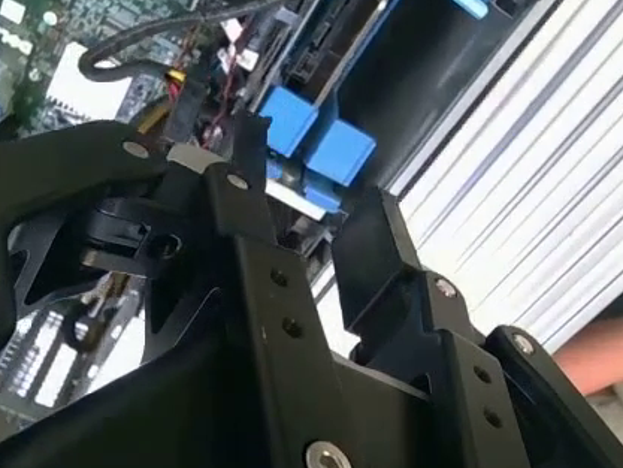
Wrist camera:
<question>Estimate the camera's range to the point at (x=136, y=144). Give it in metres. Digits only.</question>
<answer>0.108</answer>
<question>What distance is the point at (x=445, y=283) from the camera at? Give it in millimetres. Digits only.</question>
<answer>124</answer>
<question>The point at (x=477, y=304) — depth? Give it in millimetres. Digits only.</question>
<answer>497</answer>
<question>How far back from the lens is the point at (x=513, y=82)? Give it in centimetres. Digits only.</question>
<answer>39.3</answer>
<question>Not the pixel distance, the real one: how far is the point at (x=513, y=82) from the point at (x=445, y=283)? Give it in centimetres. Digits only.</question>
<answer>31.0</answer>
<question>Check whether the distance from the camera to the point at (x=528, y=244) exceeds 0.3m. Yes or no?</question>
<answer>Yes.</answer>
